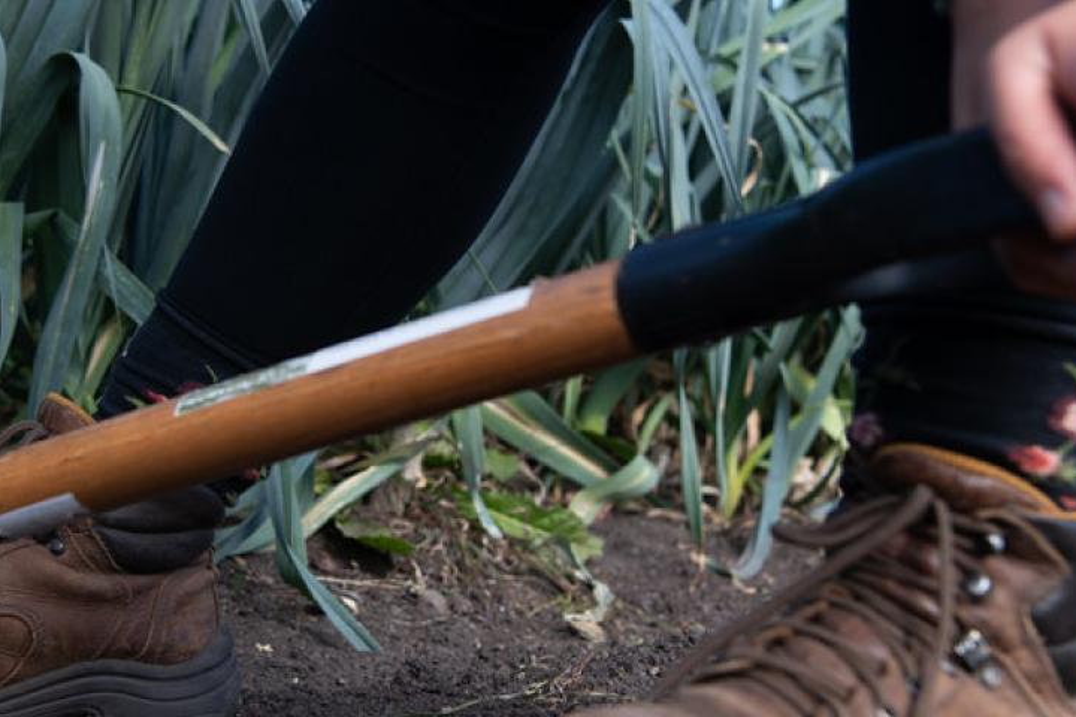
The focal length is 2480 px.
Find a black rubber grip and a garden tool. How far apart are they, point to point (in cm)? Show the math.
Black rubber grip: pixel (830, 247), depth ~ 91.5 cm
Garden tool: pixel (363, 389), depth ~ 100.5 cm
Offset in the image plane ~ 18.1 cm
Depth offset = 100.5 - 91.5 = 9.0 cm
Total distance = sqrt(offset in the image plane**2 + depth offset**2) = sqrt(18.1**2 + 9.0**2) = 20.2 cm
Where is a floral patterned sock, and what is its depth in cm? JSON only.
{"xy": [1002, 389], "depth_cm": 106.0}
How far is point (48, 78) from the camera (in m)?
1.66
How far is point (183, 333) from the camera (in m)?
1.29
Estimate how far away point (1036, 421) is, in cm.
106.4
